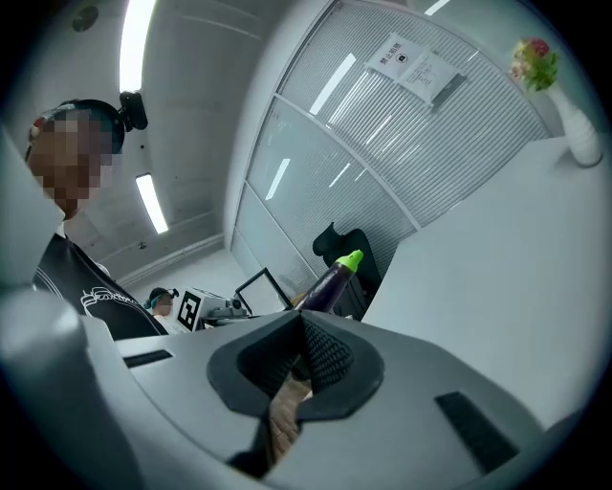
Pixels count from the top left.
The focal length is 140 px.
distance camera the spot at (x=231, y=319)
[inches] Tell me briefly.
The z-distance from the camera to the spot at (x=231, y=319) is 7.5 in.

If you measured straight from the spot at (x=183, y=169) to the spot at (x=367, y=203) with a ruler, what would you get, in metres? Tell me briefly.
The spot at (x=183, y=169) and the spot at (x=367, y=203) are 3.285 m apart.

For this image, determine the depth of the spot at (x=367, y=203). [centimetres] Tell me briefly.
Relative to the camera, the spot at (x=367, y=203) sits at a depth of 96.9 cm.

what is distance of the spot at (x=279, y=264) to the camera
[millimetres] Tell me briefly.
The range from the camera to the spot at (x=279, y=264) is 2075 mm.

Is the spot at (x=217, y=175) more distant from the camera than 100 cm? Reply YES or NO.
YES

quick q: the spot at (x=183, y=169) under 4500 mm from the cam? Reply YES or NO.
YES

